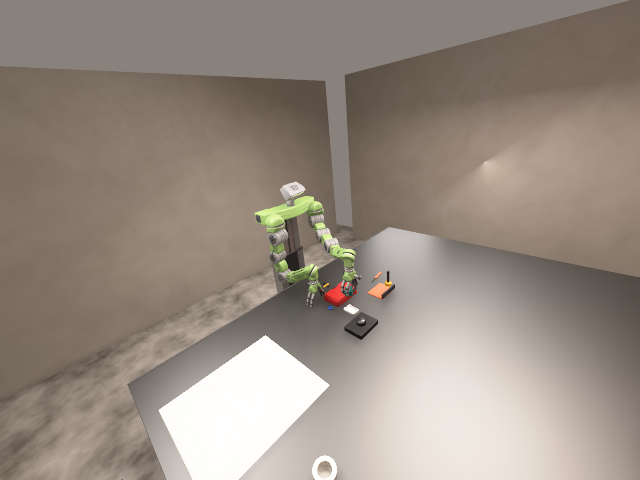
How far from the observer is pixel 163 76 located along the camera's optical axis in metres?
2.701

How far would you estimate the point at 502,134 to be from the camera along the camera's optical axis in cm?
284.4

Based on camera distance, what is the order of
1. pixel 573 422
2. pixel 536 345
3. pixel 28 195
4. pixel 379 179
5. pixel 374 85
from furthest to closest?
1. pixel 379 179
2. pixel 374 85
3. pixel 28 195
4. pixel 536 345
5. pixel 573 422

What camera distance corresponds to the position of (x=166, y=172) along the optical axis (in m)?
2.903

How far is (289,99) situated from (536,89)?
288.0 cm

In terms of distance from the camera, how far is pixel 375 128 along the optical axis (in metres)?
3.839

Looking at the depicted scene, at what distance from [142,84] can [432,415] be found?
349.2 centimetres

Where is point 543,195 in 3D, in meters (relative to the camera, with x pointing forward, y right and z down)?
(2.784, 2.343, -0.467)

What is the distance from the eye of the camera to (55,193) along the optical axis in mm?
2324

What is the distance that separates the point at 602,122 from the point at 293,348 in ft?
10.530

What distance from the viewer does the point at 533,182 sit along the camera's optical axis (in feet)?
9.199

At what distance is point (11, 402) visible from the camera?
234.1 cm

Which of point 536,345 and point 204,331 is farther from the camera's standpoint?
point 204,331

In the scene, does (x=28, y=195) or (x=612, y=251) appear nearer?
(x=28, y=195)

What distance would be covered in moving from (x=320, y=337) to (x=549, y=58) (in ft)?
10.379

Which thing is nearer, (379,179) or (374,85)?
(374,85)

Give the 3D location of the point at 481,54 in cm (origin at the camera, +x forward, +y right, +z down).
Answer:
(273.4, 166.3, -191.0)

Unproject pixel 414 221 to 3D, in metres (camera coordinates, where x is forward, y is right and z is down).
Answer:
(3.926, 1.397, -0.274)

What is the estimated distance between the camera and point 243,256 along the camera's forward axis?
12.563ft

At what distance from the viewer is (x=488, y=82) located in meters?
2.773

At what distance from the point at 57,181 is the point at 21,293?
102.0cm

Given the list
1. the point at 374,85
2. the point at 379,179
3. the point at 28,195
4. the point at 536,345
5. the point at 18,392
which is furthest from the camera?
the point at 379,179

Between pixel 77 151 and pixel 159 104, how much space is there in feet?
2.854
